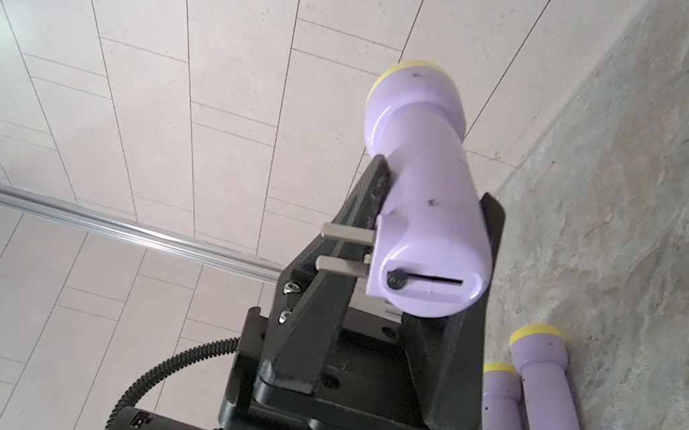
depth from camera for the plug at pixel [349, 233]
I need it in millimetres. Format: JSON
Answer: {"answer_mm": 149}
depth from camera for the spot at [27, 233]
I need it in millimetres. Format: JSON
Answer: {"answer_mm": 840}
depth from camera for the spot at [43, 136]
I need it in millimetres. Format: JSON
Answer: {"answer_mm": 745}
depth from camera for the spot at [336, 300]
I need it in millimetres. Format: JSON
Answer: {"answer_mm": 158}
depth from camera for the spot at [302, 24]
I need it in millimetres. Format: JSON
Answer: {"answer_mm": 550}
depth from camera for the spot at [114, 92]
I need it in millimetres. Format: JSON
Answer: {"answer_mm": 658}
